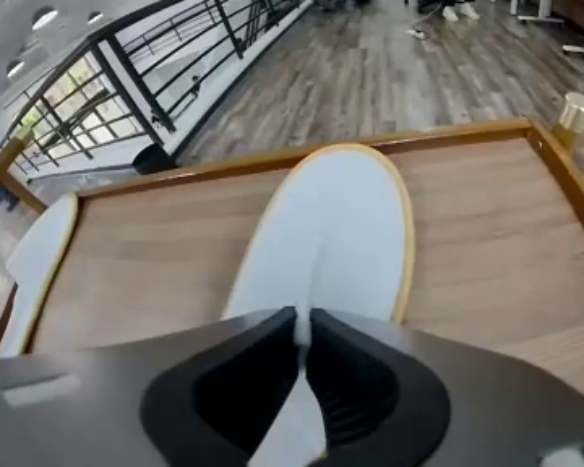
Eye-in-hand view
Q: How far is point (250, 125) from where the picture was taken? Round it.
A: 1.6 m
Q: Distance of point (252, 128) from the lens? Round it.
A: 1.6 m
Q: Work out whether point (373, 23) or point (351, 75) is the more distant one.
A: point (373, 23)
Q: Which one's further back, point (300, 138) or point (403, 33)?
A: point (403, 33)
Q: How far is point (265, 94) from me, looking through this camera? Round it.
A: 1.8 m
